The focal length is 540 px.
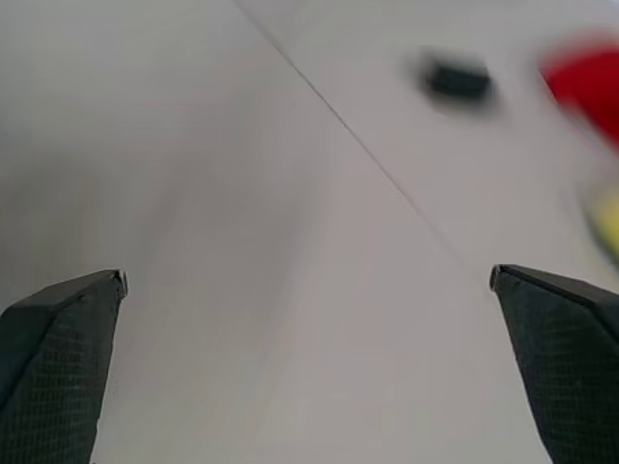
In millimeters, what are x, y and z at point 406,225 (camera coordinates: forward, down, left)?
(366, -5, -64)

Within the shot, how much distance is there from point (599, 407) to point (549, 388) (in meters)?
0.014

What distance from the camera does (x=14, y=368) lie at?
6.2 cm

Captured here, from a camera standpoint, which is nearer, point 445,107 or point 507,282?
point 507,282

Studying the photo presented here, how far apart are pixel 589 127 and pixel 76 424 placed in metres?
0.496

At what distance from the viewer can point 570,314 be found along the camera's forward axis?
0.262 feet

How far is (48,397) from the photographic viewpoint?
0.220 feet

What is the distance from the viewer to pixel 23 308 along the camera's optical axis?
0.074m

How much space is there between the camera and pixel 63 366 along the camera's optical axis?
7.2 centimetres

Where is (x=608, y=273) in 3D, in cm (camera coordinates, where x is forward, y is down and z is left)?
(38.2, 2.9, -20.9)

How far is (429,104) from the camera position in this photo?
17.39 inches

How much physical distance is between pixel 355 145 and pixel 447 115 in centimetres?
9.3

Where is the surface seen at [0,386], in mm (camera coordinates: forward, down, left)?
(59, 18, 35)

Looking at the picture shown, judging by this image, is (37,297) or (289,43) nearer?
(37,297)

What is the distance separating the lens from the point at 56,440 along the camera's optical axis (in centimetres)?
6.9

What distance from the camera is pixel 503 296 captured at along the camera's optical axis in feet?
0.343

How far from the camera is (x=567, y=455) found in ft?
0.262

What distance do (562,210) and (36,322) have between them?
1.339 feet

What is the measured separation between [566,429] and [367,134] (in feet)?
1.123

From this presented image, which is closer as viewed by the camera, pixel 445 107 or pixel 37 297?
pixel 37 297

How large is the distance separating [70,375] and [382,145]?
1.153ft
